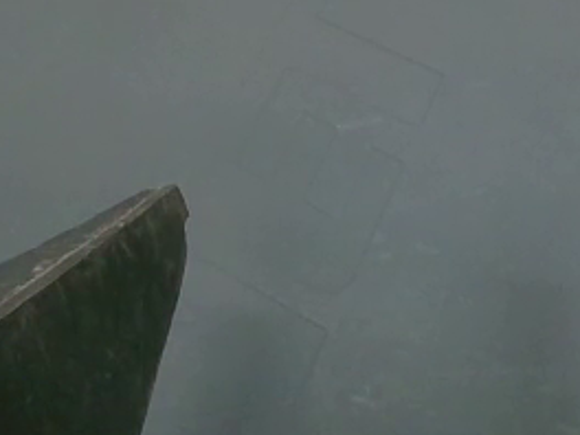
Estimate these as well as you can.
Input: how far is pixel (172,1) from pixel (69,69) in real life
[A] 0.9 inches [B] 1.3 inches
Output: [B]
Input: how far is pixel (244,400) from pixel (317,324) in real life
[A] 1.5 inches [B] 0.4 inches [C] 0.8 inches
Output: [C]
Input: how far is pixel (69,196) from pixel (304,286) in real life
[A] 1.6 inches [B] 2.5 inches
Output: [B]
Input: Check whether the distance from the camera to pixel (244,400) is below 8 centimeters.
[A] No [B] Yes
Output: [A]
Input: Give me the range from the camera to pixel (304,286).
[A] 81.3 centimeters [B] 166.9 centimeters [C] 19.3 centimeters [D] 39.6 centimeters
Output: [C]
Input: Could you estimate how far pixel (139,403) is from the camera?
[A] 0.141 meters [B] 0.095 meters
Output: [A]
